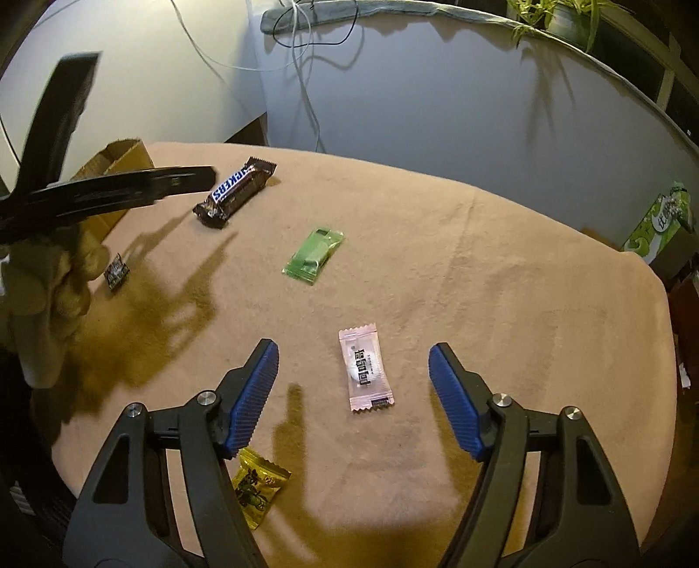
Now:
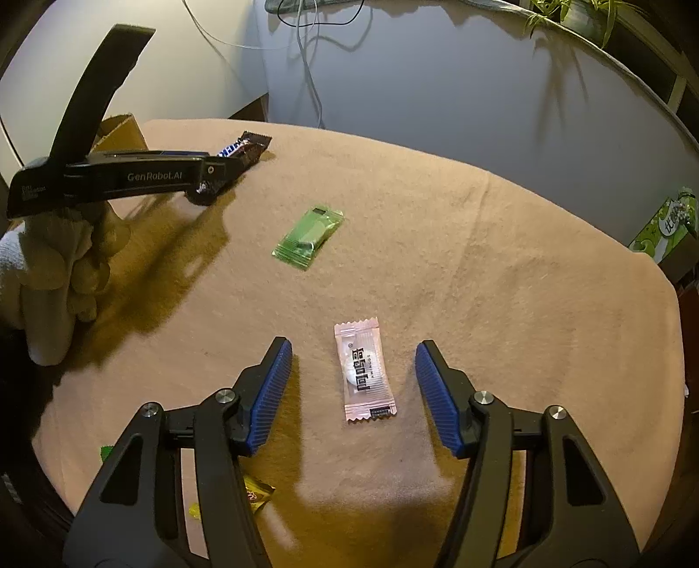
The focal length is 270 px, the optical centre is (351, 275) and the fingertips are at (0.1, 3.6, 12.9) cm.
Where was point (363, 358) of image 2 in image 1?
[364, 358]
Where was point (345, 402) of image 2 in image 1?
[350, 395]
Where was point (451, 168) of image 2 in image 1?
[441, 187]
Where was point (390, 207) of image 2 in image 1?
[384, 226]
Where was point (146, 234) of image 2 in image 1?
[164, 255]
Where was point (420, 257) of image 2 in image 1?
[411, 270]
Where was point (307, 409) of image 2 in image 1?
[316, 403]
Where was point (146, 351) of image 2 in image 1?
[172, 362]
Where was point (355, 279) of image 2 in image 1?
[355, 291]
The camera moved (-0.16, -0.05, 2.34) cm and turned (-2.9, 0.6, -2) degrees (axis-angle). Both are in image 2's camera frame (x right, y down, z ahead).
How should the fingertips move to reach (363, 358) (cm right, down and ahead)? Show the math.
Same point in image 1: (364, 358)
Lens distortion: small
Without the rotation = (364, 358) rotated by (2.9, -0.6, 2) degrees = (358, 344)
Parallax in y = 344 - 358 = -14 px
Pixels from centre = 344 - 275 = 69 px
Depth = (focal length * move down - pixels from centre * move ahead) / parallax = (270 * (-0.05) - 69 * 2.34) / (-14) = (-13.5 - 161.46) / (-14) = -174.96 / (-14) = 12.5 cm
Right of the camera: about 0.6 cm
Down from the camera: about 4.0 cm
Offset = (right, down, depth) - fingertips = (0.6, 4.0, 12.5) - (0.1, 3.6, 12.9) = (0.5, 0.4, -0.4) cm
Between the fingers? yes
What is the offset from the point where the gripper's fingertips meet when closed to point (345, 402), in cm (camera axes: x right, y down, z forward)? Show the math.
Same point in image 1: (350, 395)
Lens distortion: small
Without the rotation = (350, 395) rotated by (2.9, -0.6, 2) degrees = (343, 379)
Parallax in y = 379 - 402 = -23 px
Pixels from centre = 379 - 275 = 104 px
Depth = (focal length * move down - pixels from centre * move ahead) / parallax = (270 * (-0.05) - 104 * 2.34) / (-23) = (-13.5 - 243.36) / (-23) = -256.86 / (-23) = 11.2 cm
Right of the camera: about -0.2 cm
Down from the camera: about 5.8 cm
Offset = (right, down, depth) - fingertips = (-0.2, 5.8, 11.2) - (0.1, 3.6, 12.9) = (-0.3, 2.2, -1.7) cm
Between the fingers? maybe
